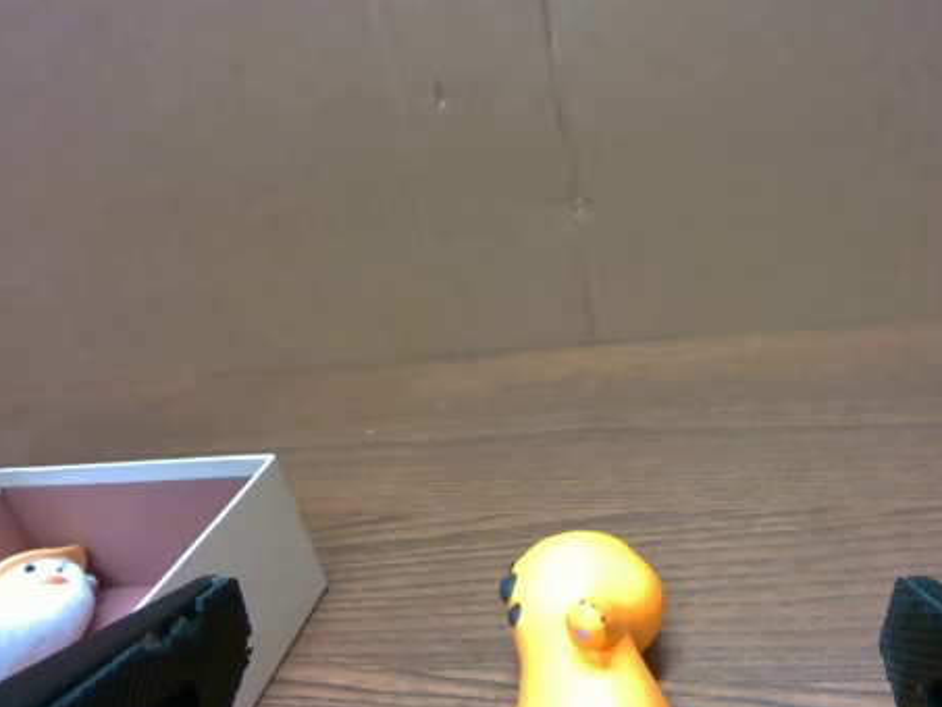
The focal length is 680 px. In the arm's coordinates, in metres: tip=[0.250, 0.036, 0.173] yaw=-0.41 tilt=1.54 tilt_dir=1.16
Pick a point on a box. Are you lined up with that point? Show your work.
Box: at (175, 520)
Spot straight below the gripper: below the image
Gap right in the image ≈ -0.247 m
Gap up in the image ≈ 0.240 m
Image right, in the arm's axes = (cos(yaw), sin(yaw)) = (cos(-0.41), sin(-0.41)) = (0.917, -0.399)
Image up, in the arm's axes = (-sin(yaw), cos(yaw)) = (0.399, 0.917)
Move = gap right × image right + gap up × image up = -0.247 × (0.917, -0.399) + 0.240 × (0.399, 0.917) = (-0.131, 0.319) m
Target = tip + move = (0.250, 0.036) + (-0.131, 0.319) = (0.119, 0.355) m
Length of the move = √((-0.131)² + 0.319²) = 0.345 m
Lined up (within 0.02 m)? 0.345 ≥ 0.02, so no
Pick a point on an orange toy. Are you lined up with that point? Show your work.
Orange toy: at (583, 589)
Spot straight below the gripper: below the image
Gap right in the image ≈ -0.009 m
Gap up in the image ≈ 0.139 m
Image right, in the arm's axes = (cos(yaw), sin(yaw)) = (cos(-0.41), sin(-0.41)) = (0.917, -0.399)
Image up, in the arm's axes = (-sin(yaw), cos(yaw)) = (0.399, 0.917)
Move = gap right × image right + gap up × image up = -0.009 × (0.917, -0.399) + 0.139 × (0.399, 0.917) = (0.047, 0.131) m
Target = tip + move = (0.250, 0.036) + (0.047, 0.131) = (0.297, 0.167) m
Length of the move = √(0.047² + 0.131²) = 0.139 m
Lined up (within 0.02 m)? 0.139 ≥ 0.02, so no
